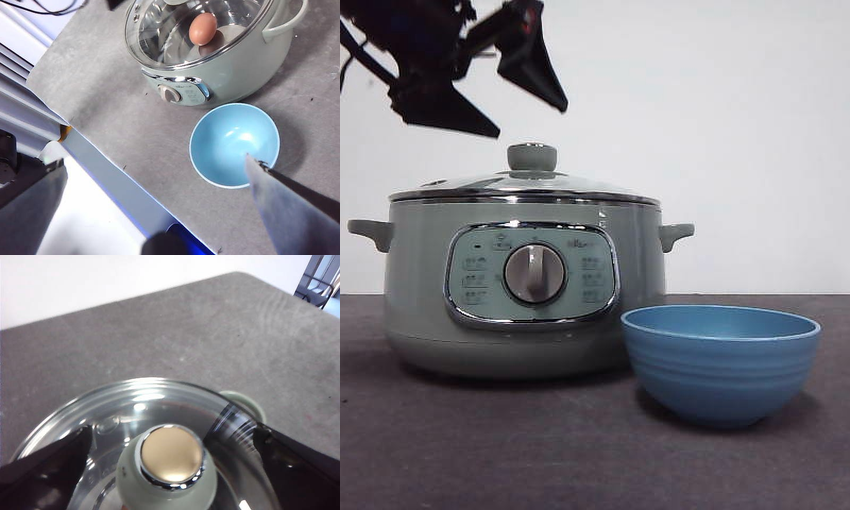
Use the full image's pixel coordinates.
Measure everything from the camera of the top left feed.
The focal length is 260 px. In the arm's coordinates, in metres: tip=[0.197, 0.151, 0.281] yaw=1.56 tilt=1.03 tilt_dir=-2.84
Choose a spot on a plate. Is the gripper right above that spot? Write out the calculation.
Plate: at (235, 144)
Going straight down, the gripper lands at: (251, 240)
Gap right in the image ≈ 0.004 m
Gap up in the image ≈ 0.128 m
Image right, in the arm's axes = (cos(yaw), sin(yaw)) = (cos(1.56), sin(1.56)) = (0.011, 1.000)
Image up, in the arm's axes = (-sin(yaw), cos(yaw)) = (-1.000, 0.011)
Move = gap right × image right + gap up × image up = 0.004 × (0.011, 1.000) + 0.128 × (-1.000, 0.011) = (-0.128, 0.005) m
Target = tip + move = (0.197, 0.151) + (-0.128, 0.005) = (0.069, 0.156) m
Distance to move = √((-0.128)² + 0.005²) = 0.128 m
Lined up (within 0.02 m)? 0.128 ≥ 0.02, so no
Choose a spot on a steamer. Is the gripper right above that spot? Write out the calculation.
Steamer: at (224, 57)
Going straight down, the gripper lands at: (251, 240)
Gap right in the image ≈ 0.025 m (as if seen from straight overhead; perspective puts the point's pixel left of the landing spot)
Gap up in the image ≈ 0.189 m
Image right, in the arm's axes = (cos(yaw), sin(yaw)) = (cos(1.56), sin(1.56)) = (0.011, 1.000)
Image up, in the arm's axes = (-sin(yaw), cos(yaw)) = (-1.000, 0.011)
Move = gap right × image right + gap up × image up = 0.025 × (0.011, 1.000) + 0.189 × (-1.000, 0.011) = (-0.189, 0.027) m
Target = tip + move = (0.197, 0.151) + (-0.189, 0.027) = (0.008, 0.178) m
Distance to move = √((-0.189)² + 0.027²) = 0.191 m
Lined up (within 0.02 m)? 0.191 ≥ 0.02, so no
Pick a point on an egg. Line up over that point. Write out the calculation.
Egg: at (204, 28)
Going straight down, the gripper lands at: (251, 240)
Gap right in the image ≈ -0.002 m
Gap up in the image ≈ 0.301 m
Image right, in the arm's axes = (cos(yaw), sin(yaw)) = (cos(1.56), sin(1.56)) = (0.011, 1.000)
Image up, in the arm's axes = (-sin(yaw), cos(yaw)) = (-1.000, 0.011)
Move = gap right × image right + gap up × image up = -0.002 × (0.011, 1.000) + 0.301 × (-1.000, 0.011) = (-0.301, 0.001) m
Target = tip + move = (0.197, 0.151) + (-0.301, 0.001) = (-0.104, 0.152) m
Distance to move = √((-0.301)² + 0.001²) = 0.301 m
Lined up already (within 0.02 m)? 0.301 ≥ 0.02, so no
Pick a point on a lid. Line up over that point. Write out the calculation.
Lid: at (201, 17)
Going straight down, the gripper lands at: (251, 240)
Gap right in the image ≈ -0.003 m
Gap up in the image ≈ 0.321 m
Image right, in the arm's axes = (cos(yaw), sin(yaw)) = (cos(1.56), sin(1.56)) = (0.011, 1.000)
Image up, in the arm's axes = (-sin(yaw), cos(yaw)) = (-1.000, 0.011)
Move = gap right × image right + gap up × image up = -0.003 × (0.011, 1.000) + 0.321 × (-1.000, 0.011) = (-0.321, 0.001) m
Target = tip + move = (0.197, 0.151) + (-0.321, 0.001) = (-0.124, 0.152) m
Distance to move = √((-0.321)² + 0.001²) = 0.321 m
Lined up already (within 0.02 m)? 0.321 ≥ 0.02, so no
